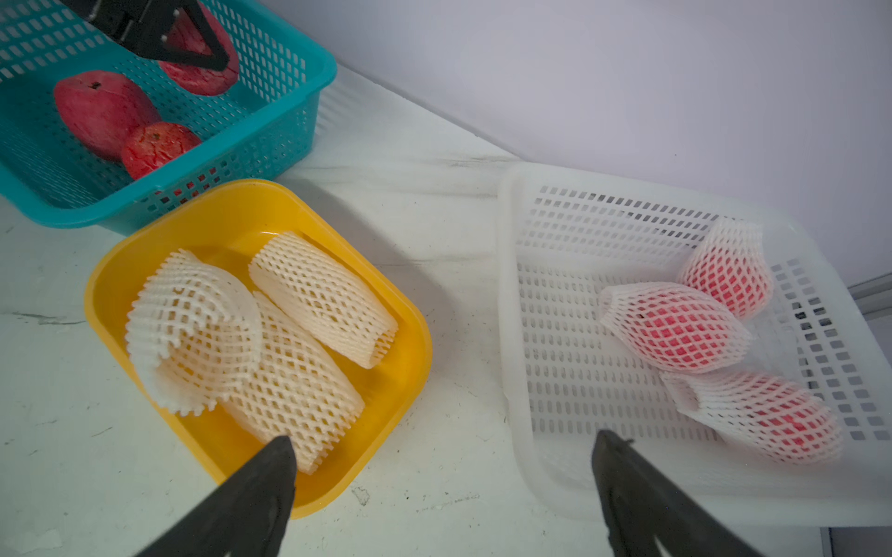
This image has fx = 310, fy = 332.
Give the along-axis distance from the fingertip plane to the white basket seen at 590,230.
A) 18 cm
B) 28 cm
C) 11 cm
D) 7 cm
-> B
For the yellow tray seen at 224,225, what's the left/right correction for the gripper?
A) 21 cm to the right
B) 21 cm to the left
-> B
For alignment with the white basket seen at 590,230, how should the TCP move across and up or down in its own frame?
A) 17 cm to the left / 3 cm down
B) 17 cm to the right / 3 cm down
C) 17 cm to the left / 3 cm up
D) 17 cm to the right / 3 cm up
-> B
